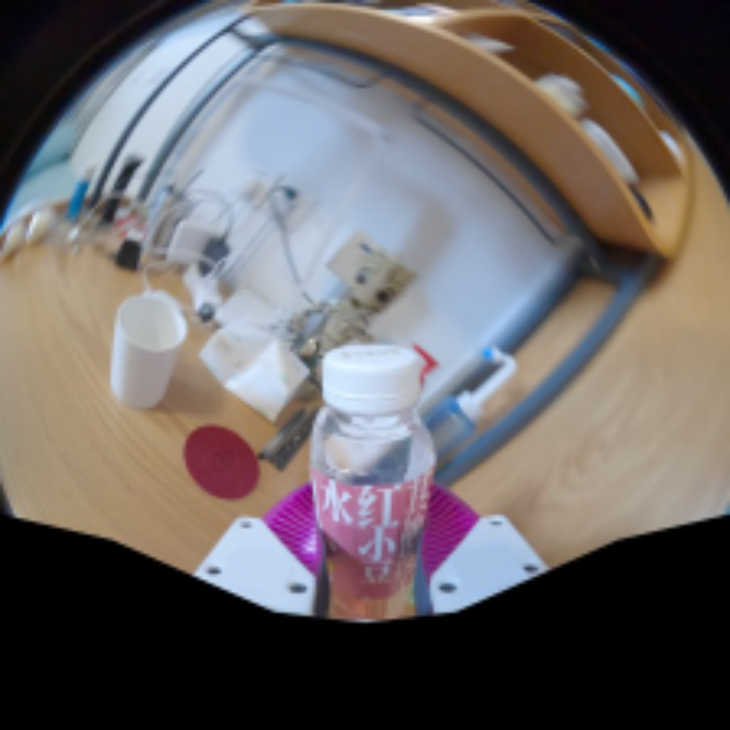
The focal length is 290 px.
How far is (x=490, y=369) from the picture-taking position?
48.0 cm

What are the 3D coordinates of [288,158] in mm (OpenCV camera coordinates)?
(-144, -382, 411)

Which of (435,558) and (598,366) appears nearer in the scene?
(435,558)

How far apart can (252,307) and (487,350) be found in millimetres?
386

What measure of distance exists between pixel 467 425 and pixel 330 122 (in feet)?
1.858

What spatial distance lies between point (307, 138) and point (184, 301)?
36.6cm

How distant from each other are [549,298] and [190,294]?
0.613m

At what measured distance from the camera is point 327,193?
0.436 meters

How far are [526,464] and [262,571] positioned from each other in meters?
0.330

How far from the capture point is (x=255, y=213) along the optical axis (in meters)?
0.456

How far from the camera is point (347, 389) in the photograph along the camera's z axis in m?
0.090

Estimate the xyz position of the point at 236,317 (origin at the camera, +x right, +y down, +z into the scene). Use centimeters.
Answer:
(-20.4, -7.3, 41.4)

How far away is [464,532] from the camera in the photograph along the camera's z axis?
9.2 cm

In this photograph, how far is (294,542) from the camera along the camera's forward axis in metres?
0.088

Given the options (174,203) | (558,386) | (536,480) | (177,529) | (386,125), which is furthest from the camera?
(386,125)

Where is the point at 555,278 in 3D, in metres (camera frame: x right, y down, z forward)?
(0.347, -0.156, 0.420)

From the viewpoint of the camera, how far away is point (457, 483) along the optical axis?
378 millimetres

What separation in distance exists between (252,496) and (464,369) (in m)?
0.421

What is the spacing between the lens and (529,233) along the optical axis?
420mm

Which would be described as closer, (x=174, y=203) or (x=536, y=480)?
(x=536, y=480)

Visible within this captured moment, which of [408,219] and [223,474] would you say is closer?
[223,474]

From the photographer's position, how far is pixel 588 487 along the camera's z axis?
0.197 metres

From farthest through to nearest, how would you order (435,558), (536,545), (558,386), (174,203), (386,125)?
1. (386,125)
2. (174,203)
3. (558,386)
4. (536,545)
5. (435,558)
